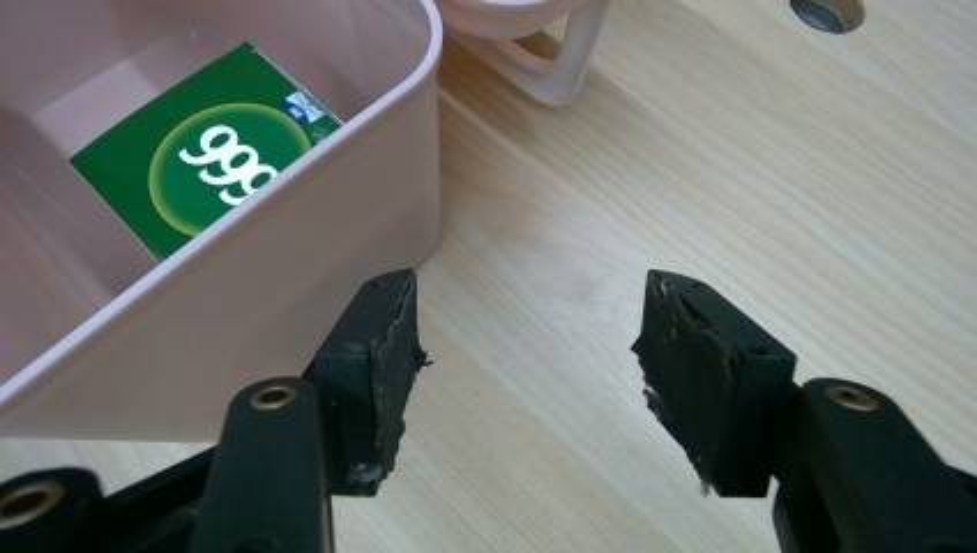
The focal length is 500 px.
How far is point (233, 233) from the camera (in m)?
0.11
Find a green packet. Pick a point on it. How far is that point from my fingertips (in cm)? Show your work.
Where the fingertips would meet: pixel (526, 314), depth: about 11.2 cm
Green packet: pixel (178, 164), depth: about 16.9 cm
Forward = object depth - fingertip depth = 16.9 - 11.2 = 5.7 cm
Right of the fingertips: about -11.4 cm
Down from the fingertips: about -4.7 cm
Distance = sqrt(forward^2 + right^2 + down^2) = sqrt(5.7^2 + (-11.4)^2 + (-4.7)^2) = 13.6 cm
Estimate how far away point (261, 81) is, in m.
0.18
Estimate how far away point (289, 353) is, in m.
0.19
